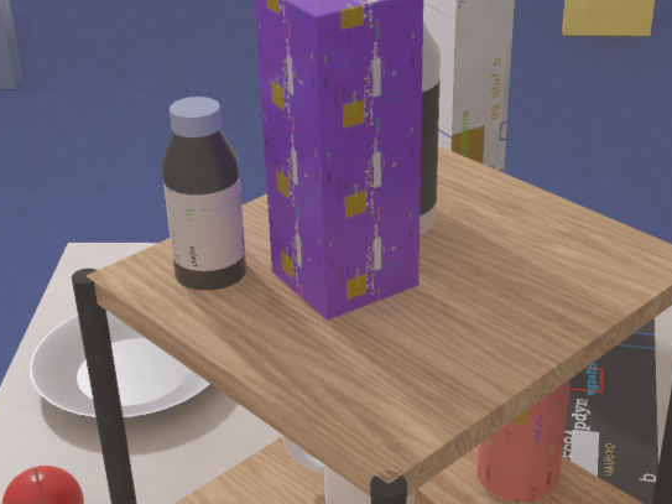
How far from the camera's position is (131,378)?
1063 millimetres

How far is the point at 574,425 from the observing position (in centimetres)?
99.5

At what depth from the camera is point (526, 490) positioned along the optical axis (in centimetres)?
87.9

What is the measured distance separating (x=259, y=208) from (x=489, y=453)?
0.852ft

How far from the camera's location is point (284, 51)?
64.5cm

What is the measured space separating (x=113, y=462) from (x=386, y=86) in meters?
0.36

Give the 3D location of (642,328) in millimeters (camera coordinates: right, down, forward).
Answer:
(301, 75, 1115)

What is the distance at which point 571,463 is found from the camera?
928 millimetres

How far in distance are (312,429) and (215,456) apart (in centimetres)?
37.5

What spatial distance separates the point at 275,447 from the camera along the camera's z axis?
3.131 feet

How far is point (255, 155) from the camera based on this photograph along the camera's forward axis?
294.8 centimetres

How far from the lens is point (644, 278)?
0.74 m

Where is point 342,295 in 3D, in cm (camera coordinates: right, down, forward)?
(0.4, 2.6, 70.1)

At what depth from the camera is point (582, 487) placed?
2.966 ft

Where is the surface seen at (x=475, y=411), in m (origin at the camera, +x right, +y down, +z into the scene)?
(0.077, 0.088, 0.627)
